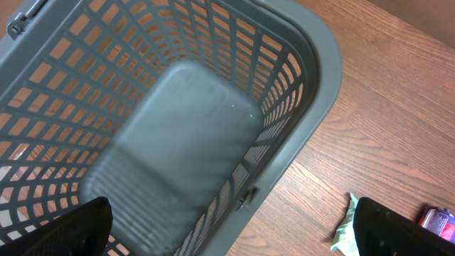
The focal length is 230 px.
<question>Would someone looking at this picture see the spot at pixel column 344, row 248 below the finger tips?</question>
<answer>Yes.</answer>
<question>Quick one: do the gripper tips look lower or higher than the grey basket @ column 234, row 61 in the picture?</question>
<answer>The gripper tips are lower in the picture.</answer>
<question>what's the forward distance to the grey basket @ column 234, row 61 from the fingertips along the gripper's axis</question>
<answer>That'd be 29.7 cm.</answer>
